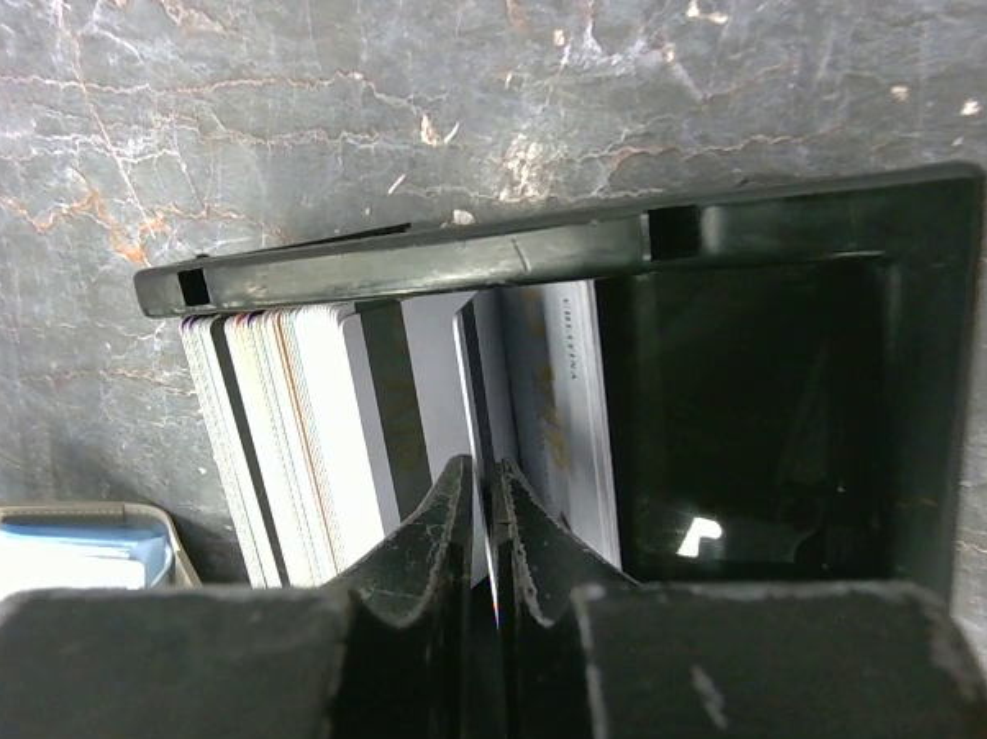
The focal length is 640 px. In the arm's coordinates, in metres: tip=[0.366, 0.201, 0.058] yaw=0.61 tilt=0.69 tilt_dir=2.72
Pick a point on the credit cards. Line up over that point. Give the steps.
Credit cards: at (295, 444)
Going straight down, the gripper lands at: (513, 438)
Error right in the picture ≈ -0.032 m
Error up in the picture ≈ 0.012 m
Picture right, in the arm's axes = (cos(yaw), sin(yaw)) = (cos(0.61), sin(0.61)) = (0.820, 0.573)
Picture up, in the arm's axes = (-sin(yaw), cos(yaw)) = (-0.573, 0.820)
Move = error right · picture right + error up · picture up = -0.032 · (0.820, 0.573) + 0.012 · (-0.573, 0.820) = (-0.033, -0.008) m
Target = tip + move = (0.366, 0.201) + (-0.033, -0.008) = (0.333, 0.193) m
Distance to move = √((-0.033)² + (-0.008)²) = 0.034 m
Lined up to begin with (within 0.02 m)? 0.034 ≥ 0.02, so no
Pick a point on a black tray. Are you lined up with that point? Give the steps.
Black tray: at (558, 248)
Going straight down, the gripper lands at: (513, 438)
Error right in the picture ≈ 0.028 m
Error up in the picture ≈ 0.054 m
Picture right, in the arm's axes = (cos(yaw), sin(yaw)) = (cos(0.61), sin(0.61)) = (0.820, 0.573)
Picture up, in the arm's axes = (-sin(yaw), cos(yaw)) = (-0.573, 0.820)
Move = error right · picture right + error up · picture up = 0.028 · (0.820, 0.573) + 0.054 · (-0.573, 0.820) = (-0.008, 0.060) m
Target = tip + move = (0.366, 0.201) + (-0.008, 0.060) = (0.358, 0.261) m
Distance to move = √((-0.008)² + 0.060²) = 0.061 m
Lined up (within 0.02 m)? 0.061 ≥ 0.02, so no
